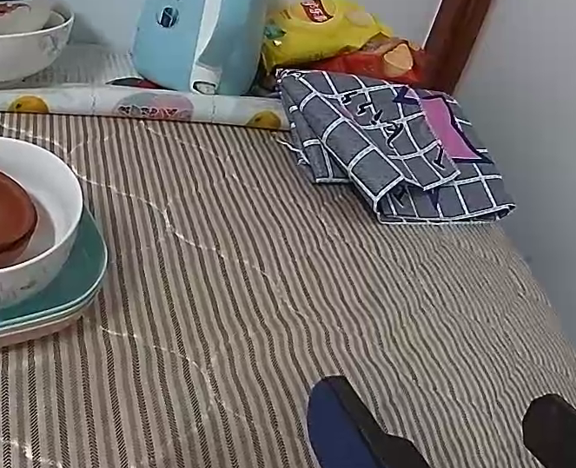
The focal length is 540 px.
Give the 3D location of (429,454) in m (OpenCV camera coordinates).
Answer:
(0.109, 0.152, 0.350)

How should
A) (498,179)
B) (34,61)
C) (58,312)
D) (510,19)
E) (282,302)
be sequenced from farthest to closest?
1. (510,19)
2. (498,179)
3. (34,61)
4. (282,302)
5. (58,312)

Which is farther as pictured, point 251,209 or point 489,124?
point 489,124

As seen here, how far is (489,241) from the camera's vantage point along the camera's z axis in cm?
59.8

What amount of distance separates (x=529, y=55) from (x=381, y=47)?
255 millimetres

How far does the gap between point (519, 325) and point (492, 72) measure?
0.45 metres

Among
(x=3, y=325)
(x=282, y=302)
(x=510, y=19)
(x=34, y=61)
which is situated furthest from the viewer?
(x=510, y=19)

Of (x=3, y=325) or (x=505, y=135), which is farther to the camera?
(x=505, y=135)

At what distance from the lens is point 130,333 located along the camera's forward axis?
12.99 inches

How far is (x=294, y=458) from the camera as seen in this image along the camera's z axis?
0.31 metres

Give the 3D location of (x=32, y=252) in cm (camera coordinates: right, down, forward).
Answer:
(-14.9, 1.1, 28.8)

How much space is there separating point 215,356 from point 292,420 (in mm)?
66

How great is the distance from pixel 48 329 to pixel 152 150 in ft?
0.80

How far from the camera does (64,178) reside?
1.000 feet

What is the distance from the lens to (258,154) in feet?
1.79

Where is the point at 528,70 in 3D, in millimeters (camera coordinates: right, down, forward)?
(374, -234, 718)

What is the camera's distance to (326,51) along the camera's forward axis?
65.3 centimetres

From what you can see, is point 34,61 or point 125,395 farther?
point 34,61

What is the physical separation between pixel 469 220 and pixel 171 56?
38.4 centimetres

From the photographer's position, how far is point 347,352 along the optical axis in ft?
1.29

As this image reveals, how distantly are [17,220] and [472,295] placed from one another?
0.41m

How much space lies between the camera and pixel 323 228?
19.41 inches

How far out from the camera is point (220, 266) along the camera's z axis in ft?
1.34
